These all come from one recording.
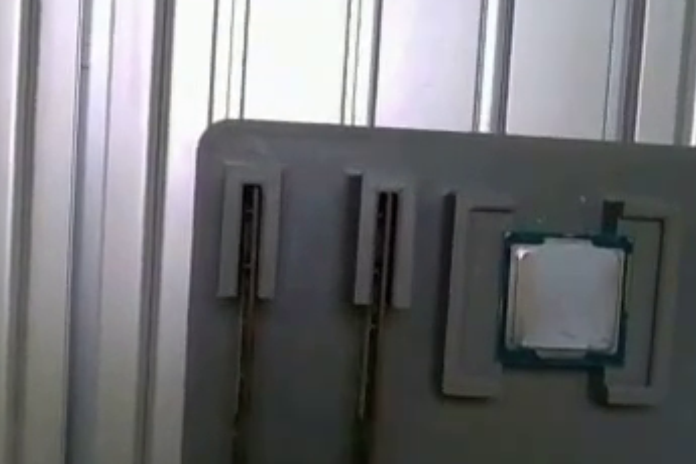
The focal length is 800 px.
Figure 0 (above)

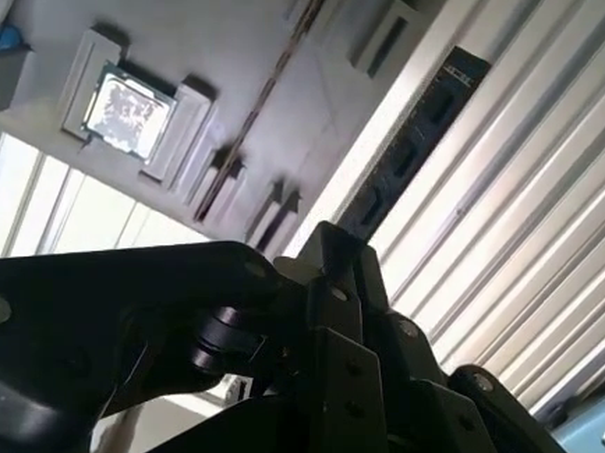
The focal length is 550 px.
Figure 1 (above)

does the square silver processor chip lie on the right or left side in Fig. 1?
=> Left
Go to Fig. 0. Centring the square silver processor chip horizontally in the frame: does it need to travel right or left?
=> Left
